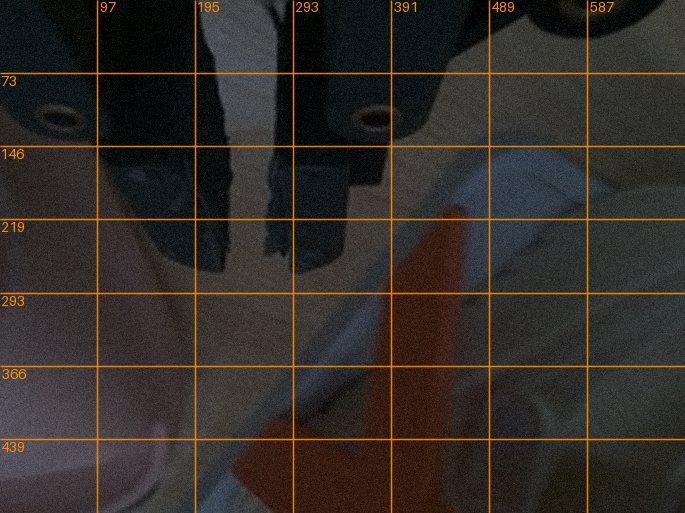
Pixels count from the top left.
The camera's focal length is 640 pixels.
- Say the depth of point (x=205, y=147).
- Relative to the camera, point (x=205, y=147) sits at a depth of 8.9cm.
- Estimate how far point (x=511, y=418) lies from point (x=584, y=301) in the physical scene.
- The direct distance between point (x=584, y=301) and point (x=511, y=418) works out to 4.2cm.
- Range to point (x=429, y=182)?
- In this image, the depth of point (x=429, y=182) is roughly 21.6cm.
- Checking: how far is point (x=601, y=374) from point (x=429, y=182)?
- The vector from point (x=601, y=374) to point (x=429, y=182) has a length of 8.0cm.
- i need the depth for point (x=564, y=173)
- The depth of point (x=564, y=173) is 21.3cm.
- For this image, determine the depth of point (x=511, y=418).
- Point (x=511, y=418) is at a depth of 19.7cm.
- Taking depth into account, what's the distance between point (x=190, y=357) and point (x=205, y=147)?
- Measured in 3D, the distance from point (x=190, y=357) to point (x=205, y=147) is 16.2cm.
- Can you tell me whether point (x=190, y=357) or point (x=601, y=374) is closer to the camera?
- When point (x=190, y=357) and point (x=601, y=374) are compared by distance to the camera, the closer is point (x=601, y=374).
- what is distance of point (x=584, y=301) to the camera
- The range from the camera to point (x=584, y=301) is 19.9cm.
